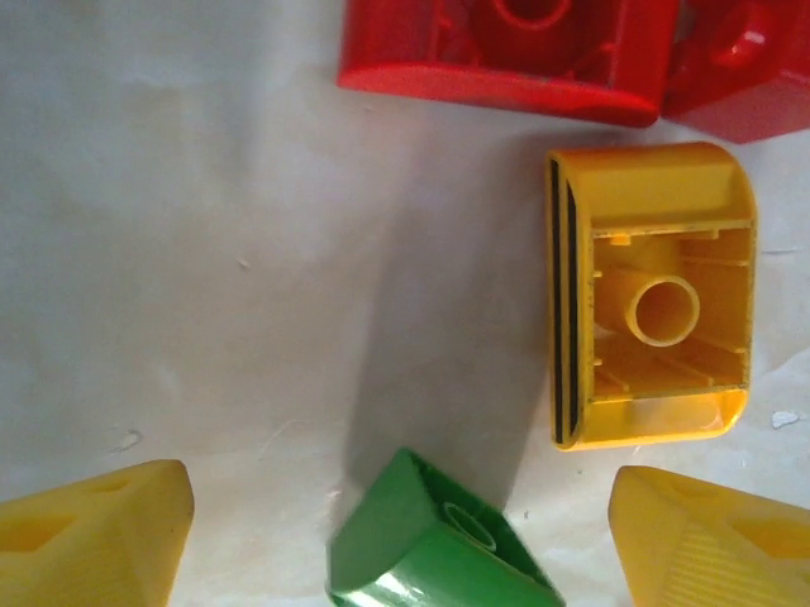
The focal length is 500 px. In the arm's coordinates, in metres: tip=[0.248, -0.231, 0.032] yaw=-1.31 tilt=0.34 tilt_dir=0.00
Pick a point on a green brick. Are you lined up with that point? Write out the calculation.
Green brick: at (430, 550)
Going straight down, the gripper lands at: (395, 462)
Error right in the image ≈ 0.005 m
Error up in the image ≈ -0.006 m
Image right, in the arm's axes = (cos(yaw), sin(yaw)) = (cos(-1.31), sin(-1.31)) = (0.258, -0.966)
Image up, in the arm's axes = (-sin(yaw), cos(yaw)) = (0.966, 0.258)
Move = error right * image right + error up * image up = 0.005 * (0.258, -0.966) + (-0.006) * (0.966, 0.258) = (-0.005, -0.006) m
New position = tip + move = (0.248, -0.231) + (-0.005, -0.006) = (0.243, -0.237) m
Length of the move = sqrt((-0.005)^2 + (-0.006)^2) = 0.008 m
Lined up (within 0.02 m)? 0.008 < 0.02, so yes
